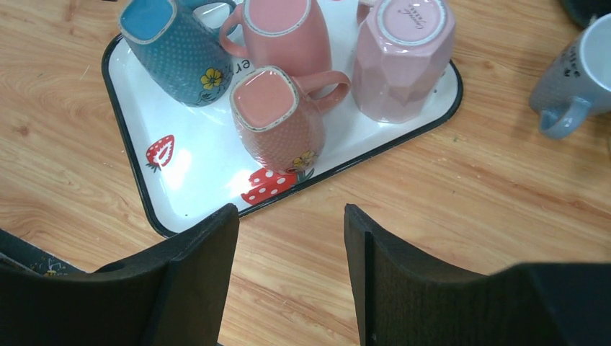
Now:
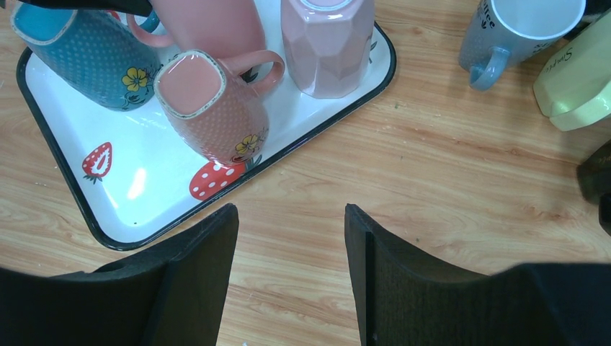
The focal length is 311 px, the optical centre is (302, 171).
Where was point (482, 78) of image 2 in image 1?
[556, 127]
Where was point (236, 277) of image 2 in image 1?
[273, 283]
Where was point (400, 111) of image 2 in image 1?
[458, 145]
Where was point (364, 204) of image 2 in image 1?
[408, 232]
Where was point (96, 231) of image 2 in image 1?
[150, 216]
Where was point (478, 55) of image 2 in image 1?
[553, 100]
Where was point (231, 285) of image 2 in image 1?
[267, 289]
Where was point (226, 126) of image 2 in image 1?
[290, 141]
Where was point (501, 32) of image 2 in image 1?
[585, 83]
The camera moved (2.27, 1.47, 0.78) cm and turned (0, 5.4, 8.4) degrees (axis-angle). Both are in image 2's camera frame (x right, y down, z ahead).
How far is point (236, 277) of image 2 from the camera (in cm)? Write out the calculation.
Same point in image 1: (273, 283)
Lens distortion: small
Without the rotation = (273, 283) rotated by (0, -5.4, -8.4) degrees = (260, 289)
Disparity in x = 260 − 236 = 24 px
Pixels from centre = 260 − 302 = -42 px
Depth = (focal length × move right − pixels from centre × move ahead) / disparity = (311 × 2.27 − (-42) × 0.78) / 24 = (705.97 − (-32.76)) / 24 = 738.73 / 24 = 30.8 cm
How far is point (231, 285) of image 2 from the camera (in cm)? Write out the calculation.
Same point in image 1: (267, 289)
Lens distortion: small
Without the rotation = (267, 289) rotated by (0, -5.4, -8.4) degrees = (255, 297)
Disparity in x = 255 − 231 = 24 px
Pixels from centre = 255 − 302 = -47 px
Depth = (focal length × move right − pixels from centre × move ahead) / disparity = (311 × 2.27 − (-47) × 0.78) / 24 = (705.97 − (-36.66)) / 24 = 742.63 / 24 = 30.9 cm
